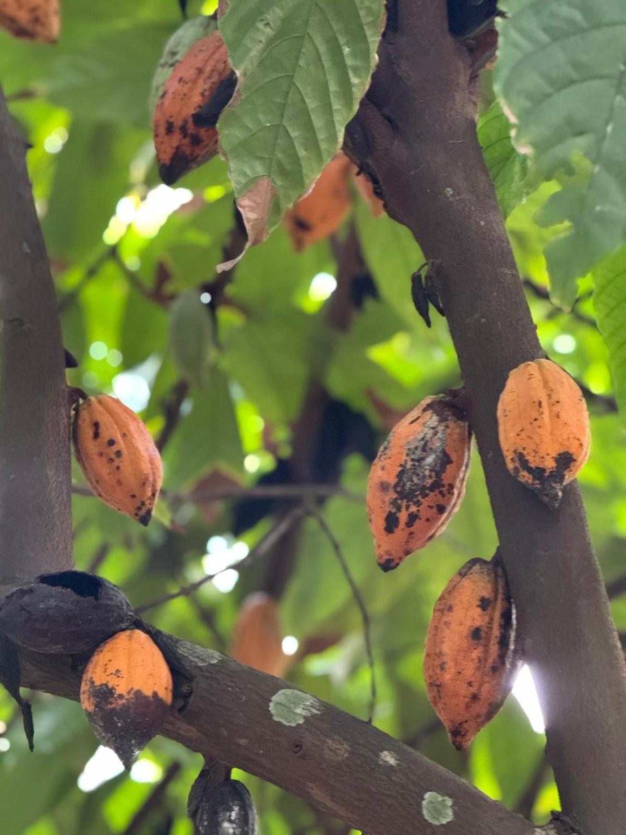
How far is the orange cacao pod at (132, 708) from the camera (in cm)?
74.3
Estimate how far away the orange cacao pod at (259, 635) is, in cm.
214.1
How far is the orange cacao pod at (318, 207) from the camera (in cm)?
169.6
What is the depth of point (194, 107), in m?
1.082
